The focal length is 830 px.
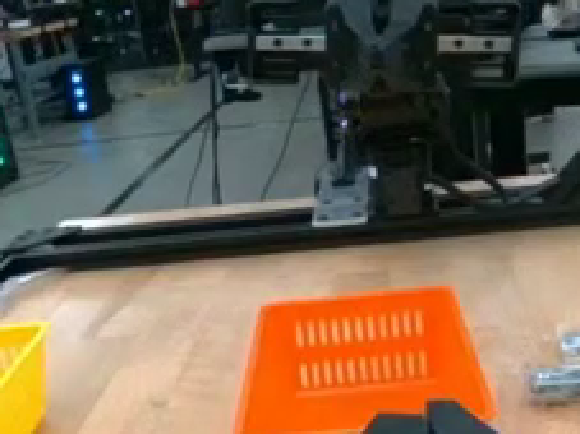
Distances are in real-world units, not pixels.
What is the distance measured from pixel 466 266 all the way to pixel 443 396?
23.1 centimetres

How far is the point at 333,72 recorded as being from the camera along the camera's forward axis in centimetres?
56.7

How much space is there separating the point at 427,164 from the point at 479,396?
0.40 metres

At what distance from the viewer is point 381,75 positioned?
52.9 cm

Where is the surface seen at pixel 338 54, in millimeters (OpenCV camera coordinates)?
(33, -106, 554)

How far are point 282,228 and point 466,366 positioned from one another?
37.4 centimetres

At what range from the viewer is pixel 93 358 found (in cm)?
58.6

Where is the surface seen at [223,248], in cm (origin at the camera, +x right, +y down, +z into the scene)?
(-6.0, 3.0, 76.2)

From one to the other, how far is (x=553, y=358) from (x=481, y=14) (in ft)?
0.76

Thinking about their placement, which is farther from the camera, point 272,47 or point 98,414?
point 272,47

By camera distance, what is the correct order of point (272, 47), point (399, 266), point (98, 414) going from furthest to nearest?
point (399, 266) > point (272, 47) > point (98, 414)

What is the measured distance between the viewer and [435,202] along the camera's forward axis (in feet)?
2.51

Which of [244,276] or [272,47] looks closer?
[272,47]

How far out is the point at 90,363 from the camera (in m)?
0.58

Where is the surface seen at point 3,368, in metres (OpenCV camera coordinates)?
(-0.174, 0.093, 0.509)

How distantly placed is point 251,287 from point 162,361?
0.436 feet

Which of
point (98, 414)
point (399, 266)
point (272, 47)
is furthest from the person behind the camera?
point (399, 266)

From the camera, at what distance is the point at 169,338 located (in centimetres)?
60.3

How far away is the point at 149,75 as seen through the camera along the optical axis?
17.457 feet

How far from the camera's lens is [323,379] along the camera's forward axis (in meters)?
0.48

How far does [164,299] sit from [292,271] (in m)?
0.11

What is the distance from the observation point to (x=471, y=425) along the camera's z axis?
0.306ft

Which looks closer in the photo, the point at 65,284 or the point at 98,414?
the point at 98,414
